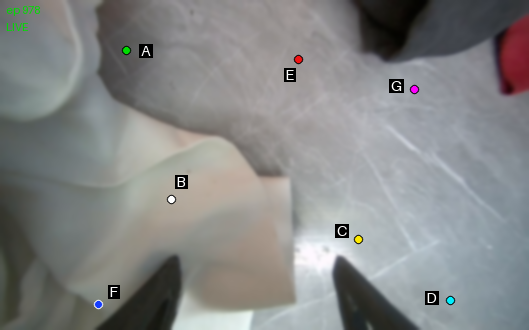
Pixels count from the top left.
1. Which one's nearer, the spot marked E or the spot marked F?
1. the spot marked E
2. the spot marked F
2
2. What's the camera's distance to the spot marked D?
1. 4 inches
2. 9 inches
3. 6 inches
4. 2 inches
3
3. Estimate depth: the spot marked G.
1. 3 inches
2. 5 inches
2
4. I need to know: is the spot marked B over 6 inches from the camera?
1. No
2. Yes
1
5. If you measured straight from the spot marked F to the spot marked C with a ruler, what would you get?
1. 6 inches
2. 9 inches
1
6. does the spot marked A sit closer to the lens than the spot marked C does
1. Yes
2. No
1
